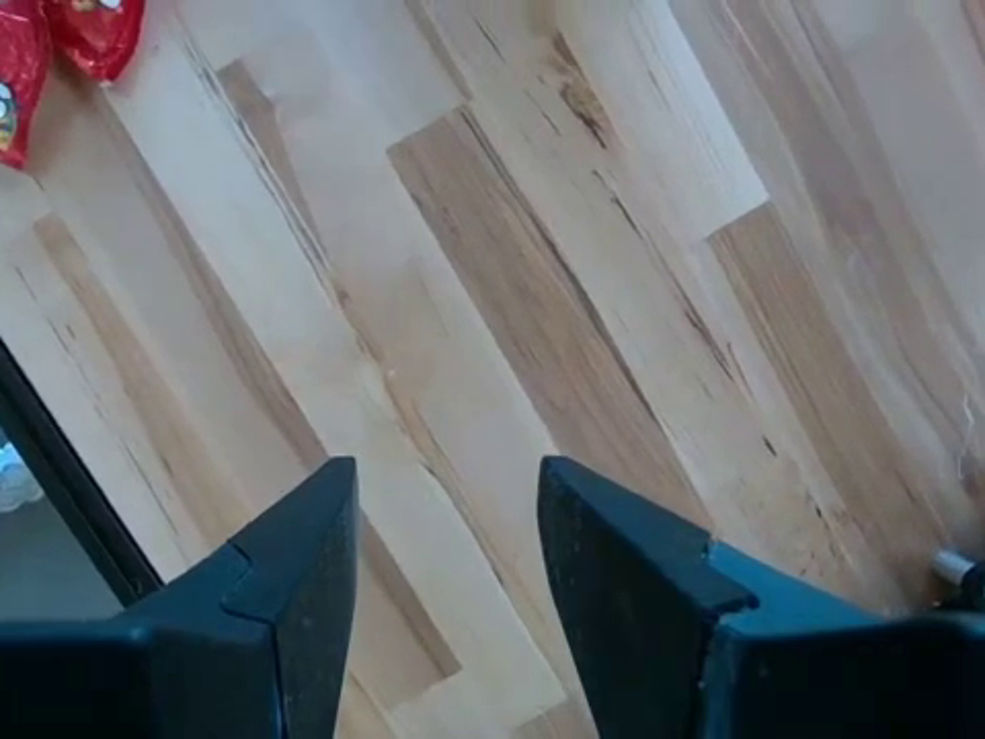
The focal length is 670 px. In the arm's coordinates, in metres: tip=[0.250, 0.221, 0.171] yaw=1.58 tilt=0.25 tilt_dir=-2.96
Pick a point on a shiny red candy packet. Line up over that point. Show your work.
Shiny red candy packet: at (97, 42)
Where the gripper would land: (439, 365)
Gap right in the picture ~ -0.138 m
Gap up in the picture ~ 0.131 m
Picture right, in the arm's axes = (cos(yaw), sin(yaw)) = (cos(1.58), sin(1.58)) = (-0.009, 1.000)
Picture up, in the arm's axes = (-sin(yaw), cos(yaw)) = (-1.000, -0.009)
Move = gap right * picture right + gap up * picture up = -0.138 * (-0.009, 1.000) + 0.131 * (-1.000, -0.009) = (-0.130, -0.139) m
New position = tip + move = (0.250, 0.221) + (-0.130, -0.139) = (0.120, 0.082) m
Length of the move = sqrt((-0.130)**2 + (-0.139)**2) = 0.190 m
Lined up to begin with (within 0.02 m)? 0.190 >= 0.02, so no
